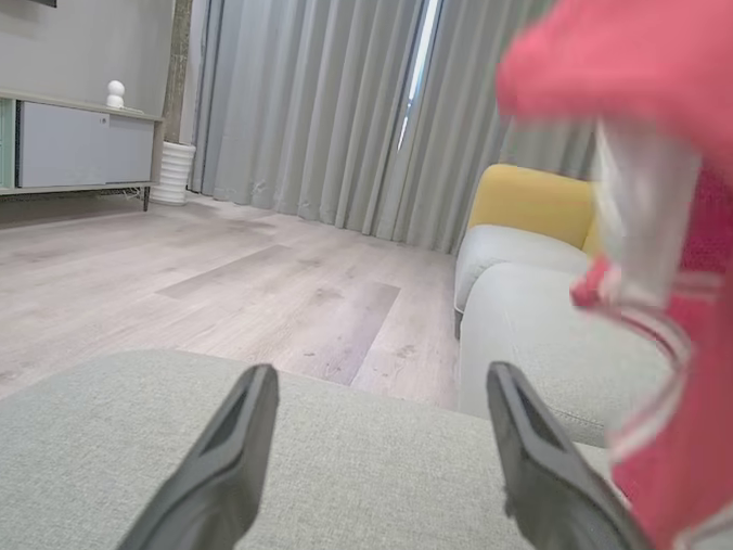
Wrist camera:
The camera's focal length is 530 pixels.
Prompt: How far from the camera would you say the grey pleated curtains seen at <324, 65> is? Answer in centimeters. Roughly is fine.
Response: 365 cm or so.

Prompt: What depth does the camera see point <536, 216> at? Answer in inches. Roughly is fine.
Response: Maybe 110 in.

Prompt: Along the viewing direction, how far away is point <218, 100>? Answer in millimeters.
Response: Approximately 3770 mm.

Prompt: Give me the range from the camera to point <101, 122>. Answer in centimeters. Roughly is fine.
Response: Somewhere near 237 cm.

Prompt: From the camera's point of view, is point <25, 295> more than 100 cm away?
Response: yes

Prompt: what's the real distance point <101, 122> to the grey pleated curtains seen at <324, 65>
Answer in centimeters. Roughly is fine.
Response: I get 170 cm.

